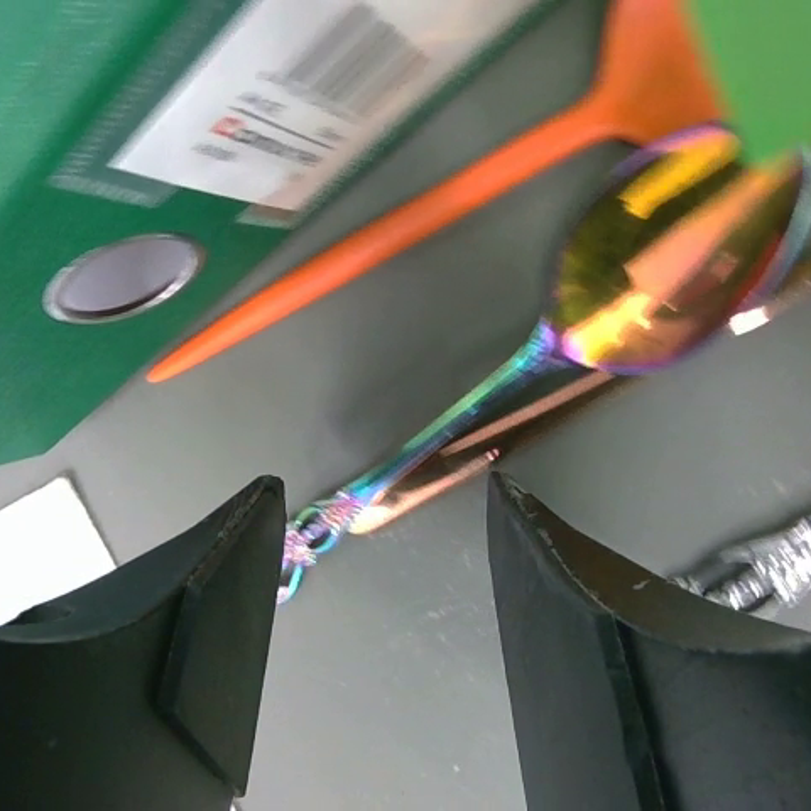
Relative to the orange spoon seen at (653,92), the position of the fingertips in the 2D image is lower.
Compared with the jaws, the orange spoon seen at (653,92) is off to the right.
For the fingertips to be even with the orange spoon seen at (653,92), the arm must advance 3.2 cm.
